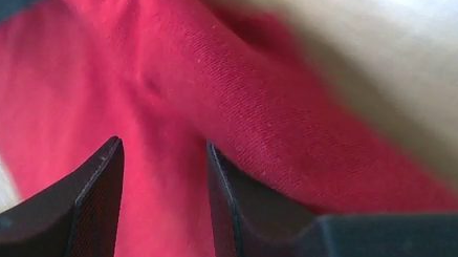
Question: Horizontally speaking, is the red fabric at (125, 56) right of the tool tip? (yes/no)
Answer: No

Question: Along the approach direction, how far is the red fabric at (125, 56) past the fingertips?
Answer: 2.2 cm

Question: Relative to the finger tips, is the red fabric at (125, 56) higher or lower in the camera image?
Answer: Higher

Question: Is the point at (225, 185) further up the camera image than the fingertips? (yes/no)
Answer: No

